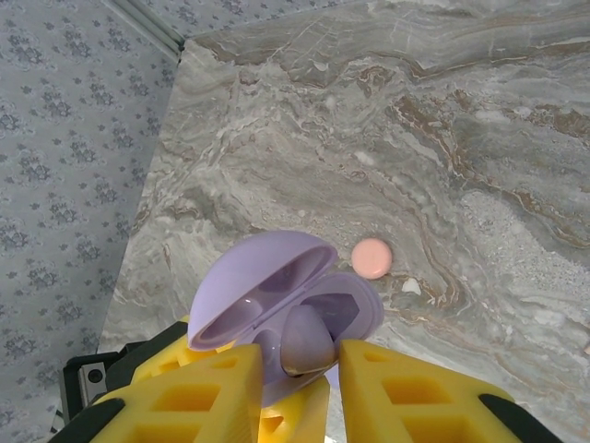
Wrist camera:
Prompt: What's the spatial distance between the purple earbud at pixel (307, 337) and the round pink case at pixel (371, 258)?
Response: I get 13.7in.

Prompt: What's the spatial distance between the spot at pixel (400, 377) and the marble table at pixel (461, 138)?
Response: Looks like 16.6in.

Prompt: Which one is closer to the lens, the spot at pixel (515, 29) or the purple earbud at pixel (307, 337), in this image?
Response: The purple earbud at pixel (307, 337) is the nearer one.

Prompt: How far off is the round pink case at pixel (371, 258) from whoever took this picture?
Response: It's about 16.9in away.

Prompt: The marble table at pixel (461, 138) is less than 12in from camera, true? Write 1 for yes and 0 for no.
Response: 0

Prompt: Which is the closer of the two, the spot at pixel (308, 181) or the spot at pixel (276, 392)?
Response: The spot at pixel (276, 392) is nearer the lens.

